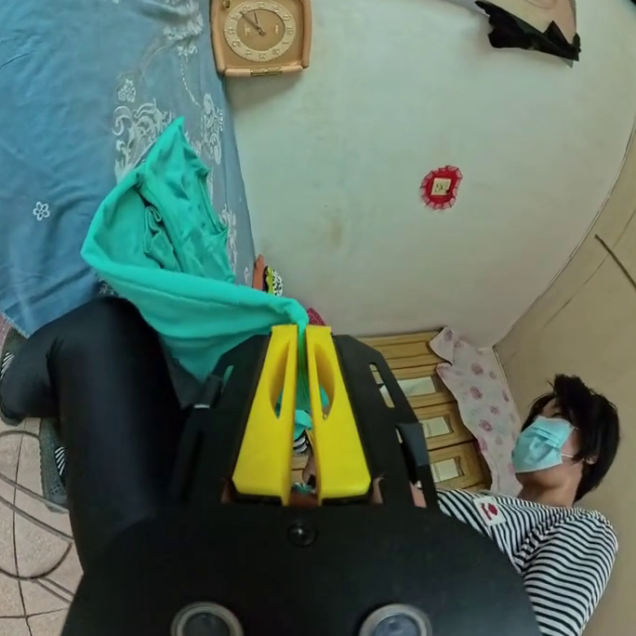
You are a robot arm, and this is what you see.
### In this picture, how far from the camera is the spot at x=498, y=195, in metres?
2.299 m

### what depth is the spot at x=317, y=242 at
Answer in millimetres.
2686 mm

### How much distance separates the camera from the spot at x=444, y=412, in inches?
135.2 in

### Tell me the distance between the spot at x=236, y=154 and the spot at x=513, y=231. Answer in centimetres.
319.0 cm

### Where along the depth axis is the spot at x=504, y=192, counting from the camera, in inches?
89.0 in

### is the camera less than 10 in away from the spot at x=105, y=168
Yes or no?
no

